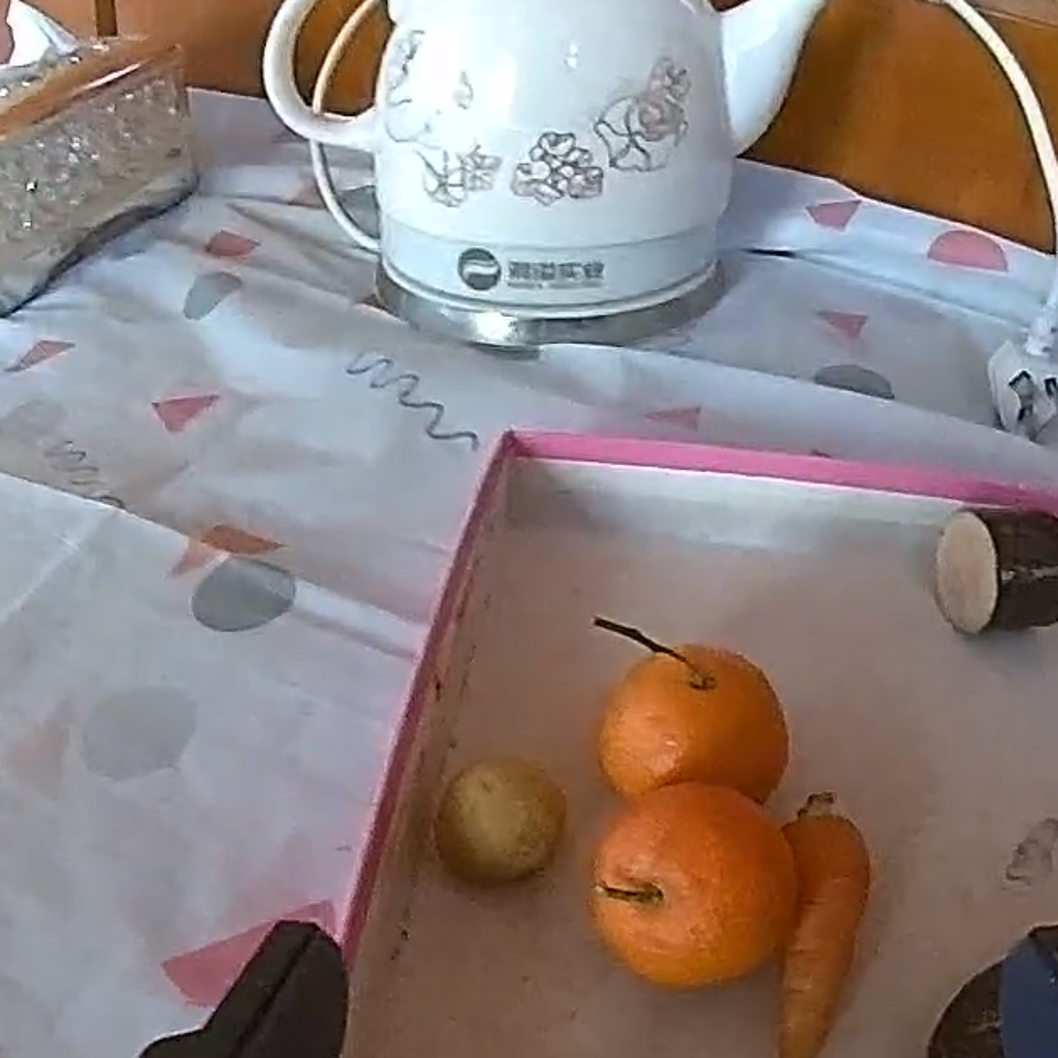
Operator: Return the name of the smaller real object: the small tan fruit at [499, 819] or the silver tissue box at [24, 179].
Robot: the small tan fruit
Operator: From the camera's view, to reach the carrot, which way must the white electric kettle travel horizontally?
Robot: right
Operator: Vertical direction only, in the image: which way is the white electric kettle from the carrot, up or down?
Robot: up
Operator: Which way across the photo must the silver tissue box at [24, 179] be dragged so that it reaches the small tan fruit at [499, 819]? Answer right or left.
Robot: right
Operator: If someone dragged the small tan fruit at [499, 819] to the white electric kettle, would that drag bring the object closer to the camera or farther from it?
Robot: farther
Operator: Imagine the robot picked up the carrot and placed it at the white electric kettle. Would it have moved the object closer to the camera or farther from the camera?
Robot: farther
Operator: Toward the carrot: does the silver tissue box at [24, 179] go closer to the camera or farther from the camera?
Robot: closer
